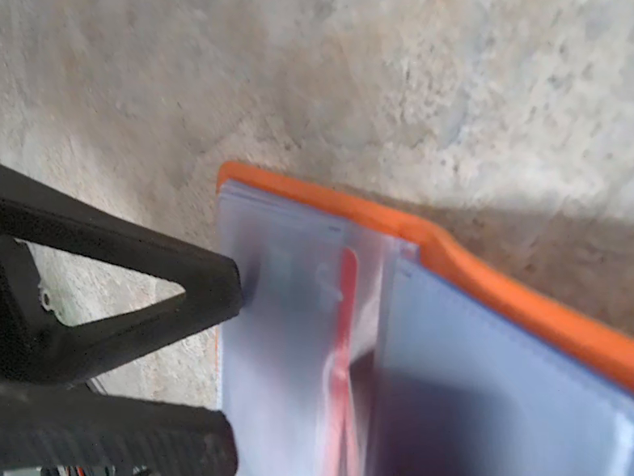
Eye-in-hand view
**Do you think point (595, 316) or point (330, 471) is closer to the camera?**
Point (595, 316) is nearer.

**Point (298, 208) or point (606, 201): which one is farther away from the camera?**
That would be point (298, 208).

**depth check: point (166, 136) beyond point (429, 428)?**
Yep.

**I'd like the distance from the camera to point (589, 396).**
It's 7 centimeters away.

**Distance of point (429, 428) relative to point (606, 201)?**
Approximately 5 centimeters.

